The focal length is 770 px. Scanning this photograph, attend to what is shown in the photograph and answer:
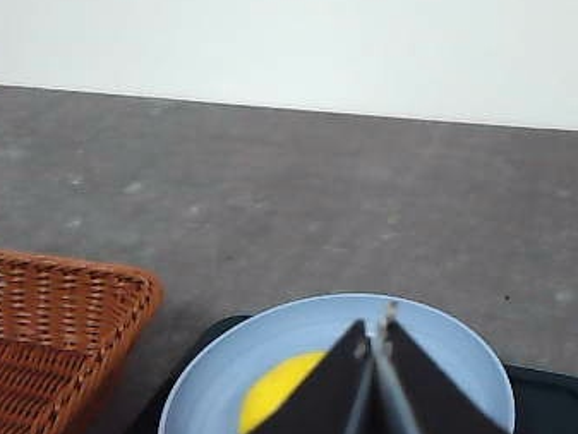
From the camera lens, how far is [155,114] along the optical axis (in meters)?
0.894

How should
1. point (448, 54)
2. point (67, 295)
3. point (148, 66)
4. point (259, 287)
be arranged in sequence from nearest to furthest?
point (67, 295), point (259, 287), point (448, 54), point (148, 66)

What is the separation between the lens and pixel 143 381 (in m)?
0.522

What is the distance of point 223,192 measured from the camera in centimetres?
72.5

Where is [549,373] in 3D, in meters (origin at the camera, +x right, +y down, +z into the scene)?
(0.162, 0.098, 0.472)

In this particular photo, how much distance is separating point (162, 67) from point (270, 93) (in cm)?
13.5

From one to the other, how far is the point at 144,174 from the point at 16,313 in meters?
0.244

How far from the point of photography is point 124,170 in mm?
782

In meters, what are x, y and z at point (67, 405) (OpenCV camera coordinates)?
(-0.114, 0.098, 0.423)

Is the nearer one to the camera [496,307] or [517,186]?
[496,307]

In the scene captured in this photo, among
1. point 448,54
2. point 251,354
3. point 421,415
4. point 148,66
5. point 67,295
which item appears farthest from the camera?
point 148,66

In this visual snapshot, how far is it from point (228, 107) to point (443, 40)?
0.864 ft

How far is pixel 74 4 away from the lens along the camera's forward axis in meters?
0.916

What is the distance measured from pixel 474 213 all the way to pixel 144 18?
458 millimetres

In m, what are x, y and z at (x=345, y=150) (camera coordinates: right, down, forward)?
(0.057, -0.067, 0.774)

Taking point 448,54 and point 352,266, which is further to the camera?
point 448,54

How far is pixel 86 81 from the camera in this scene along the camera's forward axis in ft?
3.176

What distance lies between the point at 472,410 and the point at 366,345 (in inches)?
0.94

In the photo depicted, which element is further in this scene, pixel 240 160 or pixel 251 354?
pixel 240 160

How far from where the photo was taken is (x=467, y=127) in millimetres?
791

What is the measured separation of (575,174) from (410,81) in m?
0.207

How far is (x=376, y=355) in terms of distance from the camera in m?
0.113

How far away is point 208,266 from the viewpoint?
2.056 feet
